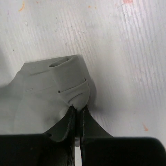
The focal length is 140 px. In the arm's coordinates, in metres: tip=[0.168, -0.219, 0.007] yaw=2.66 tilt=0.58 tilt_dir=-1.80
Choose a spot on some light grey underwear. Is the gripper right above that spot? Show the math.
Light grey underwear: pixel (62, 88)
Spot straight below the gripper: (80, 106)
Gap right in the image ≈ -0.017 m
Gap up in the image ≈ 0.023 m
Image right, in the arm's axes = (cos(yaw), sin(yaw)) = (cos(2.66), sin(2.66)) = (-0.886, 0.463)
Image up, in the arm's axes = (-sin(yaw), cos(yaw)) = (-0.463, -0.886)
Move = gap right × image right + gap up × image up = -0.017 × (-0.886, 0.463) + 0.023 × (-0.463, -0.886) = (0.004, -0.028) m
Target = tip + move = (0.168, -0.219) + (0.004, -0.028) = (0.172, -0.247) m
Distance to move = √(0.004² + (-0.028)²) = 0.028 m
Lined up (within 0.02 m)? 0.028 ≥ 0.02, so no
